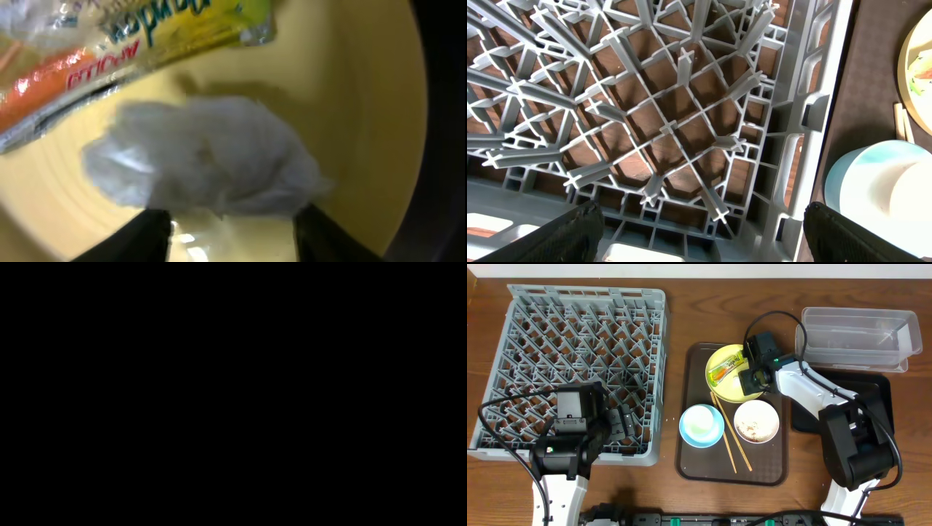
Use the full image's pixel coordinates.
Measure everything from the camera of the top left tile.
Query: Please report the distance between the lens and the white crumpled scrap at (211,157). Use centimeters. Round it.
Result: About 8cm
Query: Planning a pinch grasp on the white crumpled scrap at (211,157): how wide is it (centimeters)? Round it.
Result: About 4cm
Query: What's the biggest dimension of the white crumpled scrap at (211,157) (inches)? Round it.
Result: About 4in
